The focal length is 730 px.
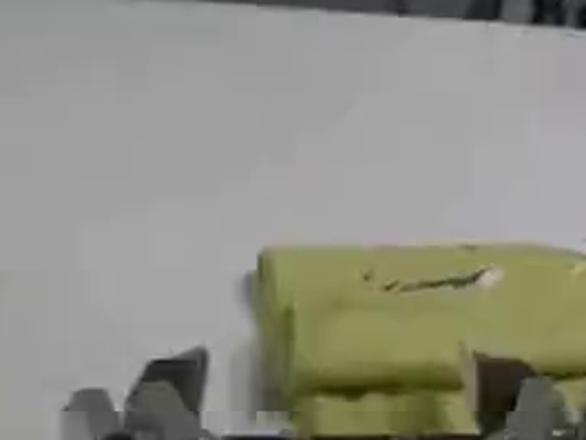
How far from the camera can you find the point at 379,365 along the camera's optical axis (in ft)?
0.75

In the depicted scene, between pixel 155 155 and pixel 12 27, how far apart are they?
0.671 ft

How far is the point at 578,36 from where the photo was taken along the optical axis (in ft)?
1.90

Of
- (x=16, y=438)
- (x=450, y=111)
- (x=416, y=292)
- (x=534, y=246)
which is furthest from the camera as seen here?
(x=450, y=111)

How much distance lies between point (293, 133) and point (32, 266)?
16.4 cm

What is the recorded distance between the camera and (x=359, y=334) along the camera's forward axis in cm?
23.6

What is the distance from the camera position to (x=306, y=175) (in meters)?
0.35

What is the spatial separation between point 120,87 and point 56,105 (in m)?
0.04

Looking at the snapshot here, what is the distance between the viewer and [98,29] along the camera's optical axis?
0.50 meters

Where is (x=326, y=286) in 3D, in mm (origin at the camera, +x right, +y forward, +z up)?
(12, 261, -23)

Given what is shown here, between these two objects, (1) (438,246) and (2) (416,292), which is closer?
(2) (416,292)

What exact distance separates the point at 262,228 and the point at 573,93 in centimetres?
27.5

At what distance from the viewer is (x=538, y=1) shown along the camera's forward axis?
47.36 inches

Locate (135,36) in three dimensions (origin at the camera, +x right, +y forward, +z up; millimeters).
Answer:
(-107, 491, 125)

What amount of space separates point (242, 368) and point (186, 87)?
9.10 inches

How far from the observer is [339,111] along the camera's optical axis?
1.369ft

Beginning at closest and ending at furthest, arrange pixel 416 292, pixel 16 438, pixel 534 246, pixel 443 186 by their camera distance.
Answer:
pixel 16 438
pixel 416 292
pixel 534 246
pixel 443 186

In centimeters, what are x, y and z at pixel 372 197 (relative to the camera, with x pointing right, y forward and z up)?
(3.7, 34.1, 1.1)

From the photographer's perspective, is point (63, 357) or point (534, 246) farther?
point (534, 246)

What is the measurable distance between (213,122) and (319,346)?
0.626 feet

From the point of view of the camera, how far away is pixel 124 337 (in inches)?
9.73

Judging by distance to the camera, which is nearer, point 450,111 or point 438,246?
point 438,246

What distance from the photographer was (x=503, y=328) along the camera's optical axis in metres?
0.25
